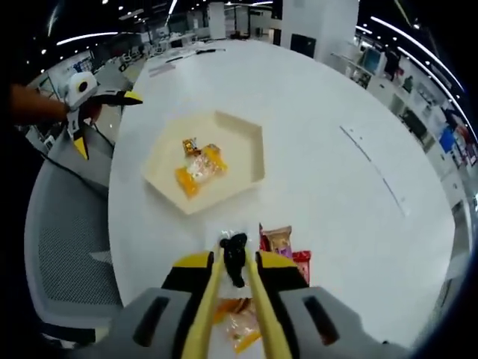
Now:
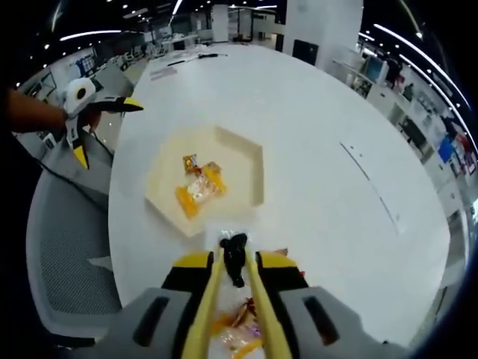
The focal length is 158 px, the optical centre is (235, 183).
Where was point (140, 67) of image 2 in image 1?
[138, 68]
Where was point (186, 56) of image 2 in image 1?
[184, 52]
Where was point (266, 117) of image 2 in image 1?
[264, 103]
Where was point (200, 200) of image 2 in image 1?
[200, 179]
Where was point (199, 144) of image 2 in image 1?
[198, 128]
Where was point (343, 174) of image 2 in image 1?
[344, 155]
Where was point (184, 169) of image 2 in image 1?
[184, 152]
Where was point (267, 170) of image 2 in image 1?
[267, 150]
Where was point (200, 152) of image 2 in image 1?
[200, 136]
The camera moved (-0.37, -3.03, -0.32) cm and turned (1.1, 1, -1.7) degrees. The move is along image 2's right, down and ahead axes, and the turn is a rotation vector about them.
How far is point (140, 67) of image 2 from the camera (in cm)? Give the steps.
Same point in image 1: (138, 68)
Lens distortion: too large to triangulate
Depth ≈ 352.0 cm
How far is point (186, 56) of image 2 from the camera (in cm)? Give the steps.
Same point in image 1: (184, 52)
Lens distortion: too large to triangulate
Depth ≈ 88.0 cm
